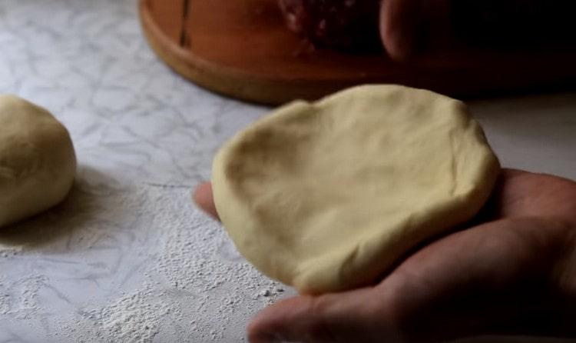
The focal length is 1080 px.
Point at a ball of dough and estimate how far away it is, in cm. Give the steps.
Position in the image: (351, 182)
Endpoints: (222, 219), (487, 145)
Size in pixels = √((487 − 222)² + (219 − 145)²) = 275 px
Physical size ≈ 11.5 cm
Depth = focal length × physical size / size in pixels = 1080 × 11.5 / 275 = 45.2 cm
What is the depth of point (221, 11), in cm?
67.5
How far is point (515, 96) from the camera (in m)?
0.615
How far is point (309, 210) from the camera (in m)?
0.442
